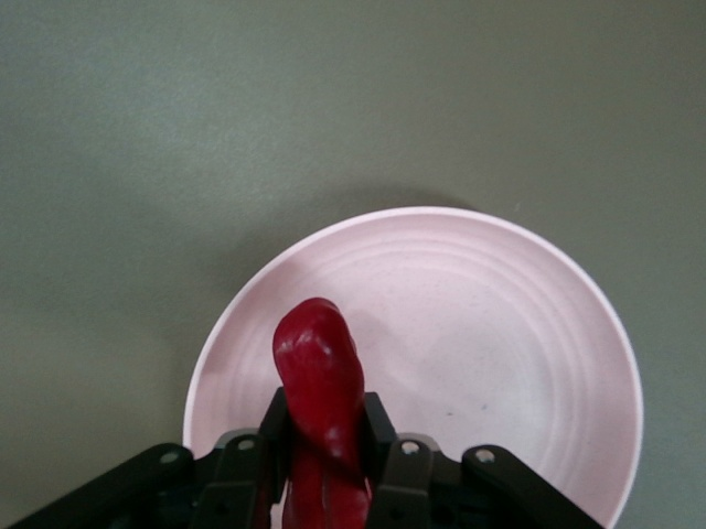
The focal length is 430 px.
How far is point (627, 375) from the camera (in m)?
0.188
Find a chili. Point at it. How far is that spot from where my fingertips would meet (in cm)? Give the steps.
Where the fingertips would meet: at (329, 430), depth ≈ 16.4 cm
Chili: at (320, 386), depth ≈ 13.1 cm
Forward = object depth − fingertip depth = 13.1 − 16.4 = -3.3 cm
Right of the fingertips ≈ -0.1 cm
Down from the fingertips ≈ -2.6 cm
Straight-line distance = √(forward² + right² + down²) = √((-3.3)² + (-0.1)² + (-2.6)²) = 4.2 cm
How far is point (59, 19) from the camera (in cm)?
18.1
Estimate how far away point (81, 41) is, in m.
0.182
